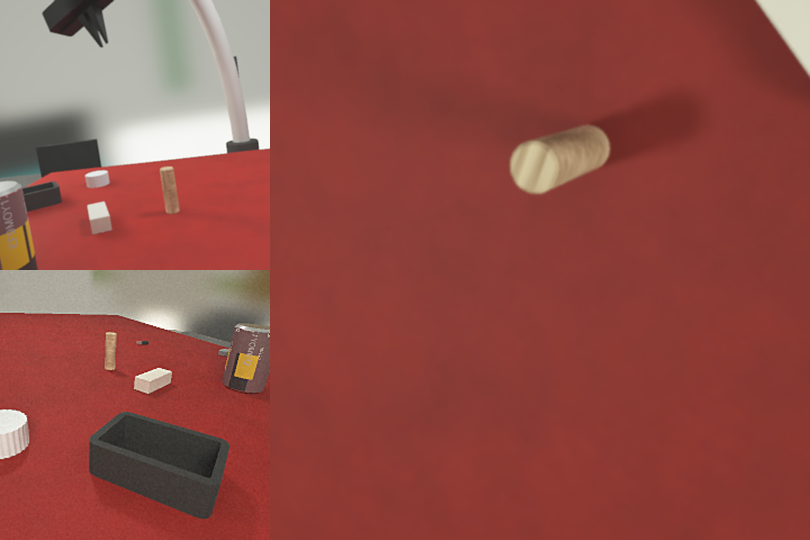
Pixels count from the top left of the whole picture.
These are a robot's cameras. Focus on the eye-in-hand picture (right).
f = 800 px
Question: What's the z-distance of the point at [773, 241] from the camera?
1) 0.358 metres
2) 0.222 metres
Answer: 1

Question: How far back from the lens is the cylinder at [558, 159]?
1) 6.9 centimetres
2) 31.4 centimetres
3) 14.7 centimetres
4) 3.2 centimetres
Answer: 2

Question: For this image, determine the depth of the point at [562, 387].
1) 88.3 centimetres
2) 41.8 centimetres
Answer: 2

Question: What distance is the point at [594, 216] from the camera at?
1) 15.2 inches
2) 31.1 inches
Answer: 1

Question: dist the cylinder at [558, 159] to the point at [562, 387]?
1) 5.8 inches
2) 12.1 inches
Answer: 1

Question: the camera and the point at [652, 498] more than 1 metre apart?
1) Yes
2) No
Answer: 2

